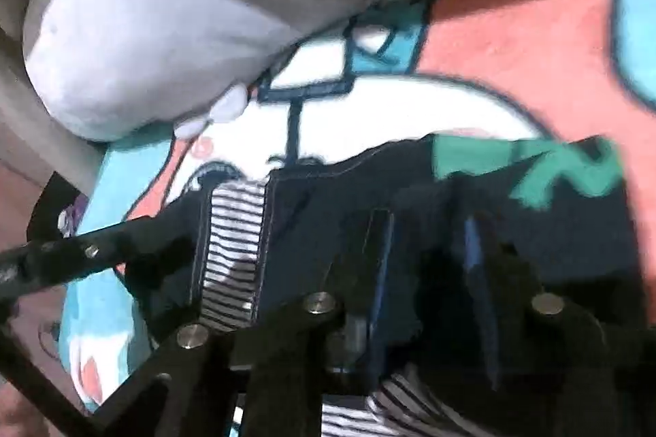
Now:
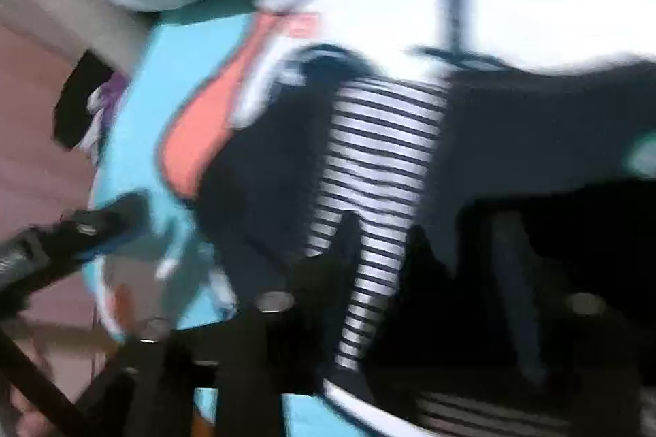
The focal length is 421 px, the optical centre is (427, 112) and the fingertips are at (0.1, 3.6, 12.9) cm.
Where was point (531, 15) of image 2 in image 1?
[340, 121]
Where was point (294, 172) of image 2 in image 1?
[190, 251]
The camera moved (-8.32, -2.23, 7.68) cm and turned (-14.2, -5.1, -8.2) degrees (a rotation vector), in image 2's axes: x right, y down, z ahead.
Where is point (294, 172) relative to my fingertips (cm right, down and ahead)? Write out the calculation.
In image 1: (190, 251)
Lens distortion: too large to triangulate
Depth: about 19.6 cm
Right of the camera: about -6.5 cm
Down from the camera: about 2.9 cm
From the fingertips = (right, down, depth) - fingertips = (-6.5, 2.9, 19.6) - (0.1, 3.6, 12.9) = (-6.6, -0.7, 6.7) cm
Between the fingers? no
